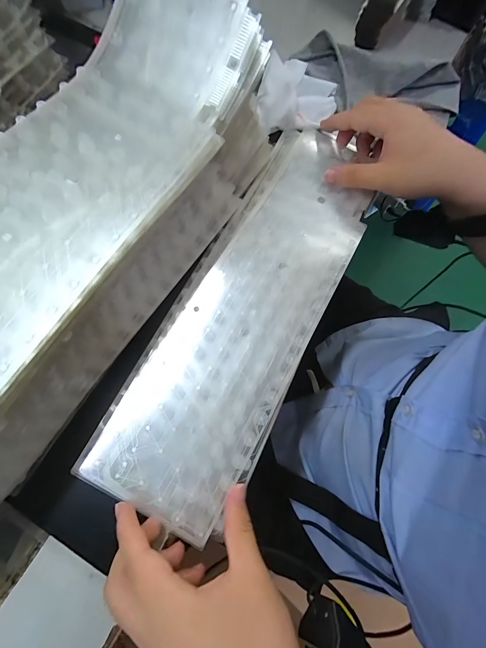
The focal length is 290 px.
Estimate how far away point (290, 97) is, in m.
0.310
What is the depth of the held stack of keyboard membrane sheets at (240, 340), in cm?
27.6
